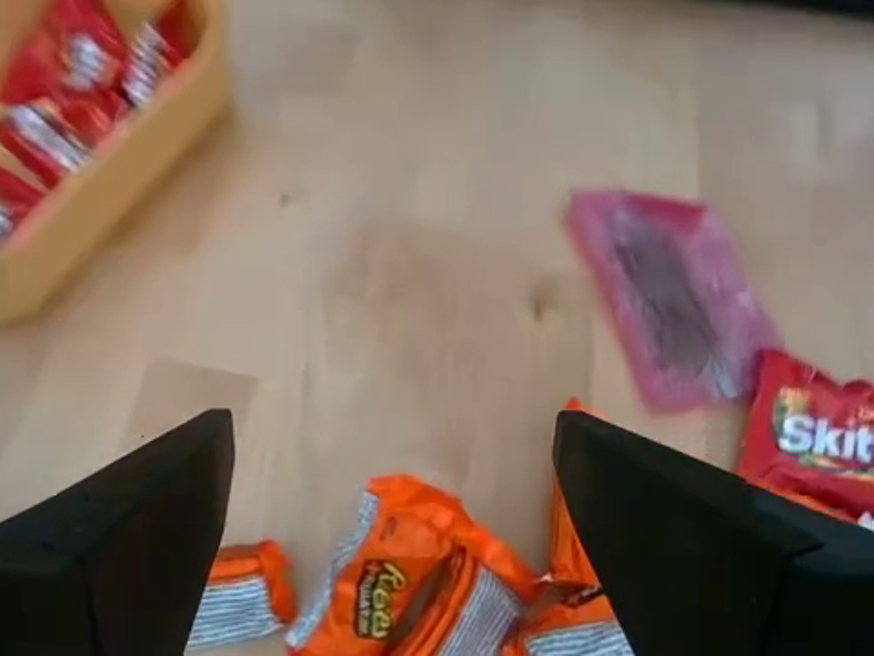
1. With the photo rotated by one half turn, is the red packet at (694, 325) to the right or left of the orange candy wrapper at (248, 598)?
left
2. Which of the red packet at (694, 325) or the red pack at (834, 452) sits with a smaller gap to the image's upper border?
the red packet
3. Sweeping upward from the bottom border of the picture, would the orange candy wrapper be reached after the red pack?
no
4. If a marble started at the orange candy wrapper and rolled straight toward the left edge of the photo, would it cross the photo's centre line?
no
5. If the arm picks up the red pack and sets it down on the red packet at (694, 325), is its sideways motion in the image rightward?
no
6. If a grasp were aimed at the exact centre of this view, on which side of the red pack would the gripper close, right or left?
left
